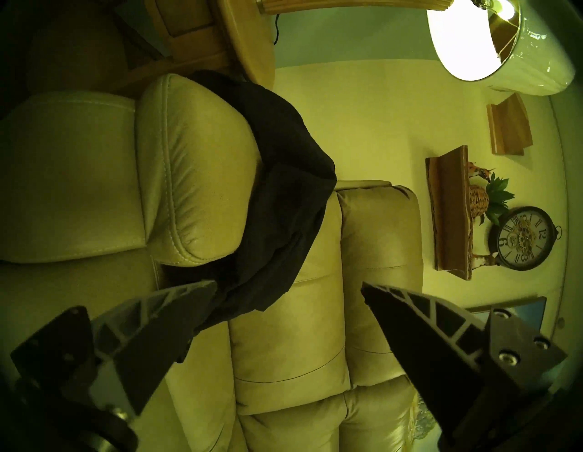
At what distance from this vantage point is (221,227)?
214mm

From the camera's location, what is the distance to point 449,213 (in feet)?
3.308

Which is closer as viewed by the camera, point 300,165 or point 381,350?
point 300,165

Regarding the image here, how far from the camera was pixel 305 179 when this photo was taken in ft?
0.907

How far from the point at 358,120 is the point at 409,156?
32.9 cm

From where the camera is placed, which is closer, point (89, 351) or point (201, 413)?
point (89, 351)

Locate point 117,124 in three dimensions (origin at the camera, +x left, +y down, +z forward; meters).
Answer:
(0.144, -0.084, 0.161)

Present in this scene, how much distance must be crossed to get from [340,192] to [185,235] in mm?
597

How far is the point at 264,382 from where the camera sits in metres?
0.594

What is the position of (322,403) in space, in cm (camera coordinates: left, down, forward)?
(-10.9, 59.7, 66.6)

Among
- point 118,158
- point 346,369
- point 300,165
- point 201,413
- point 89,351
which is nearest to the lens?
point 89,351

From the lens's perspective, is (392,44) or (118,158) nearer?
(118,158)

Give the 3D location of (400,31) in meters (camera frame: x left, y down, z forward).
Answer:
(-0.530, -0.921, 0.874)

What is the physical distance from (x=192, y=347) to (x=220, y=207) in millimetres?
316

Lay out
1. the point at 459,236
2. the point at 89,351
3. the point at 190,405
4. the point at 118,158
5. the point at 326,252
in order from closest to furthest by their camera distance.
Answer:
the point at 89,351, the point at 118,158, the point at 190,405, the point at 326,252, the point at 459,236

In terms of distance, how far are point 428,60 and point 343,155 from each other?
2.527 ft

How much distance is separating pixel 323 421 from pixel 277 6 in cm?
115.1

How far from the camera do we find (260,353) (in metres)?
0.594

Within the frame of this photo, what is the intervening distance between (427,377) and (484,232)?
143.5 cm

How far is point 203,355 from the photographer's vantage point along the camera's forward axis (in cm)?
41.9

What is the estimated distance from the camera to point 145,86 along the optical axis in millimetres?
367

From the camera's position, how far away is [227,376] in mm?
544

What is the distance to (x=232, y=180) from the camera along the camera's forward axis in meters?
0.234
